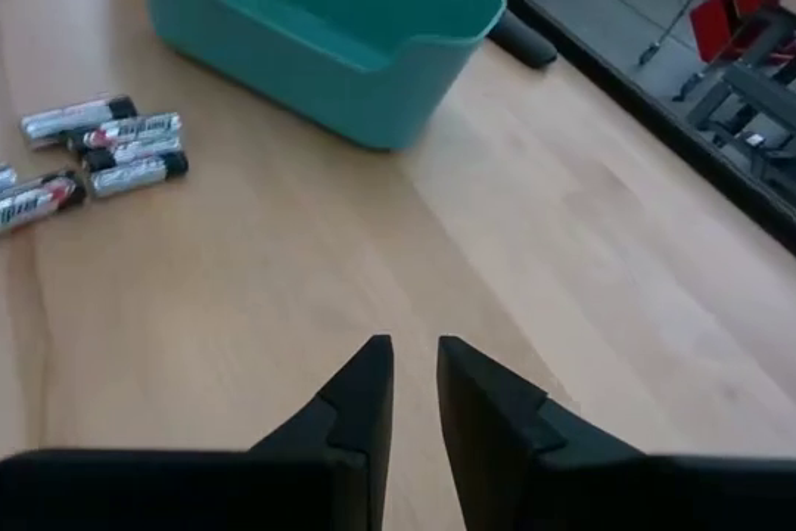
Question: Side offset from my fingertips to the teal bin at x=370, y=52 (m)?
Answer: Close to 0.012 m to the left.

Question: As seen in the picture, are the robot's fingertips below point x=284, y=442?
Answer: No.

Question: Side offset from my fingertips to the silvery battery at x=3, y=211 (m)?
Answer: Close to 0.148 m to the left.

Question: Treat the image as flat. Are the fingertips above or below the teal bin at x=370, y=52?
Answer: The fingertips appear below the teal bin at x=370, y=52 in the image.

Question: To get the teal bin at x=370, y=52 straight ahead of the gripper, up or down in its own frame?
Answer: The gripper should go up.

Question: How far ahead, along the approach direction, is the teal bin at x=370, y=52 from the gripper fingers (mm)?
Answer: 303 mm along the approach axis.

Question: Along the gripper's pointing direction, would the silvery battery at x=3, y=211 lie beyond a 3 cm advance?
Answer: Yes.

